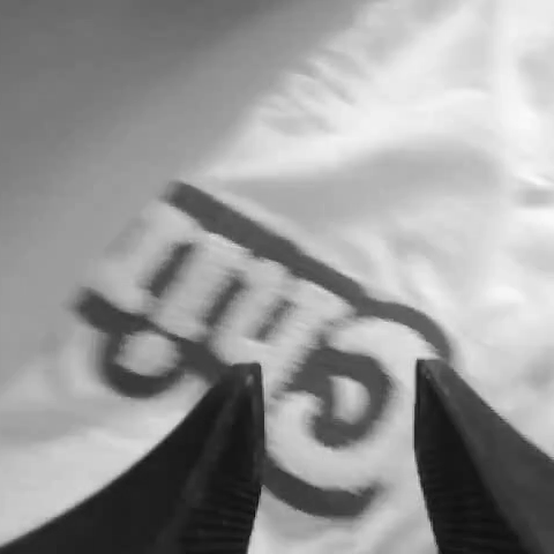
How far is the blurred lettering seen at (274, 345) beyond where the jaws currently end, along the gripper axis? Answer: 4.6 inches
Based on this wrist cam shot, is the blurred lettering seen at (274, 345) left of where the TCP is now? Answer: Yes
